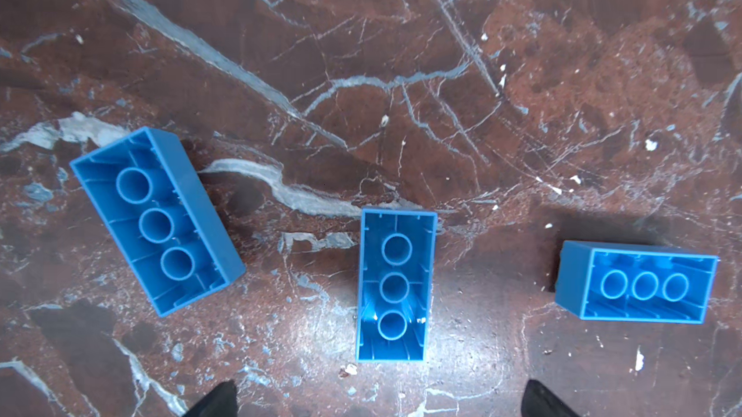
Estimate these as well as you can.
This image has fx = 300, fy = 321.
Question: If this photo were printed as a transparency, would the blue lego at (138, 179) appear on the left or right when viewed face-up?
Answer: left

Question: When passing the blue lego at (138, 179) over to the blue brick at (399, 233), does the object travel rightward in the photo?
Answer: yes

